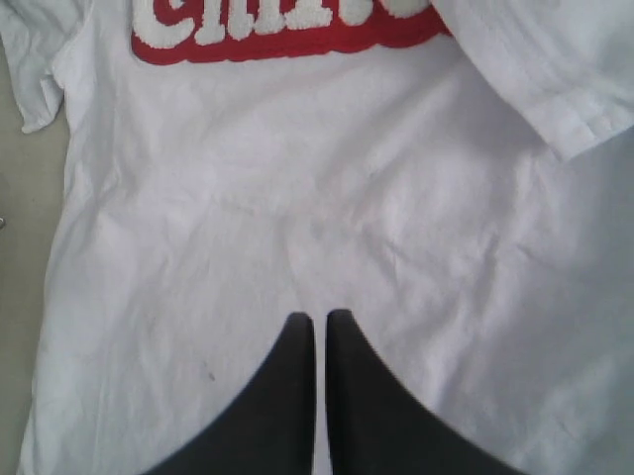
What is the true 3D distance from pixel column 465, row 414 to pixel column 468, row 26, in inches? A rough figure will do.
6 in
What is the true 3D distance from pixel column 142, row 165 to pixel column 318, row 37, in inches? A rough figure will do.
6 in
What is the true 3D distance from pixel column 52, row 163 to pixel column 130, row 114, in inches? A rough figure will do.
5 in
Does pixel column 318, row 37 appear closer to the camera than pixel column 52, row 163 in this picture?
Yep
How far is pixel column 465, row 414 from me, looking through this camera, in inches? A rough figure will do.
8 in
How far into the scene is pixel column 130, row 114, counting from the camera, in inches? A rough figure will do.
13 in
Guess how far pixel column 142, row 165 is from the lens. Answer in inches. A rough figure will do.
12 in
